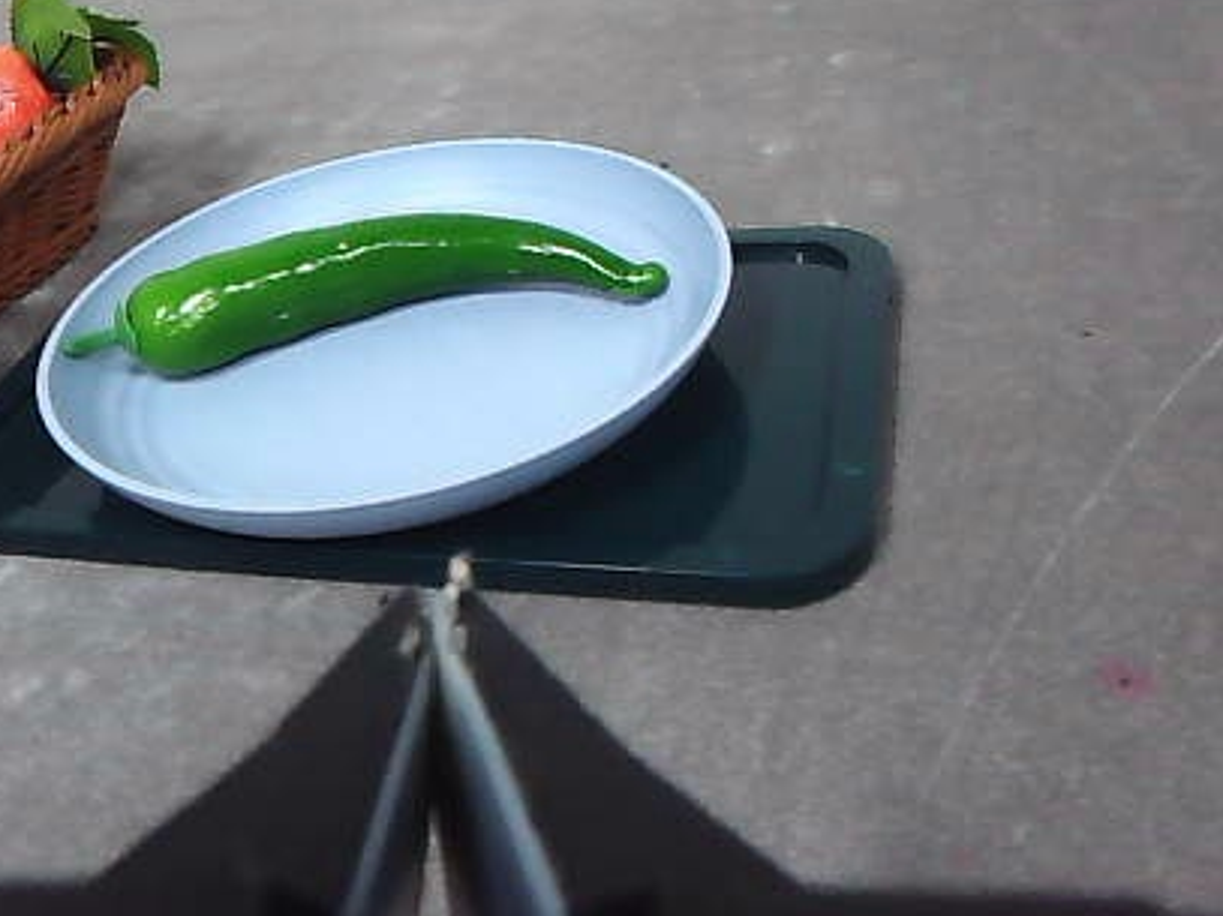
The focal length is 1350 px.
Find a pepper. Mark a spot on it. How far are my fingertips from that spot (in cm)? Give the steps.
Where the fingertips would meet: pixel (446, 687), depth ≈ 12.3 cm
Pepper: pixel (235, 304), depth ≈ 40.4 cm
Forward = object depth - fingertip depth = 40.4 - 12.3 = 28.1 cm
Right of the fingertips ≈ -6.1 cm
Down from the fingertips ≈ -4.7 cm
Straight-line distance = √(forward² + right² + down²) = √(28.1² + (-6.1)² + (-4.7)²) = 29.1 cm
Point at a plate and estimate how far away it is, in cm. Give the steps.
Pixel: (422, 412)
Opposite edges: (46, 425), (728, 254)
Size in pixels = √((728 - 46)² + (425 - 254)²) = 703 px
Real size ≈ 19.1 cm
Depth = focal length · real size / size in pixels = 1350 · 19.1 / 703 = 36.7 cm
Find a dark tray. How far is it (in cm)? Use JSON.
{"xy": [743, 494], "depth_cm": 33.0}
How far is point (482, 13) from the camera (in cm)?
68.1
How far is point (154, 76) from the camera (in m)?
0.527
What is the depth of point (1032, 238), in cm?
41.0
